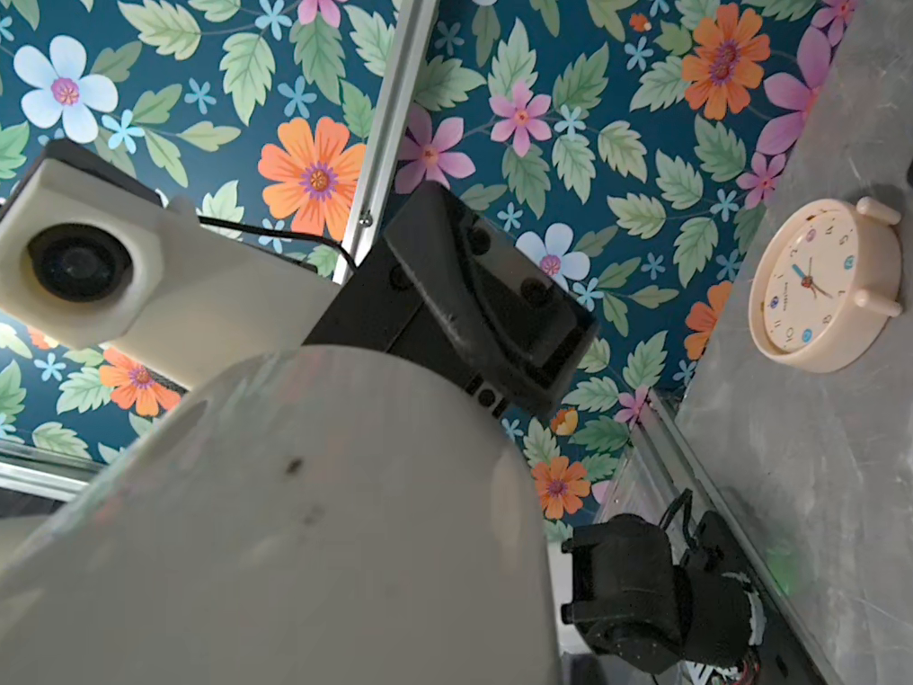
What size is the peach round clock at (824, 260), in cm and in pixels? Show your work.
True span ≈ 13.2 cm
Endpoints: (823, 199), (826, 372)
Span in pixels = √((826 − 823)² + (372 − 199)²) = 173 px
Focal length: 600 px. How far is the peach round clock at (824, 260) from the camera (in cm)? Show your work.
Distance from the camera = focal length × true span / span in pixels = 600 × 13.2 / 173 = 45.8 cm
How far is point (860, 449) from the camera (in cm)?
42.5
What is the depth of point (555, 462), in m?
0.792
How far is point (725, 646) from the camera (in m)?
0.447
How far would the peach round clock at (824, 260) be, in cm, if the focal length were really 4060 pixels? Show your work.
Distance from the camera = focal length × true span / span in pixels = 4060 × 13.2 / 173 = 309.8 cm
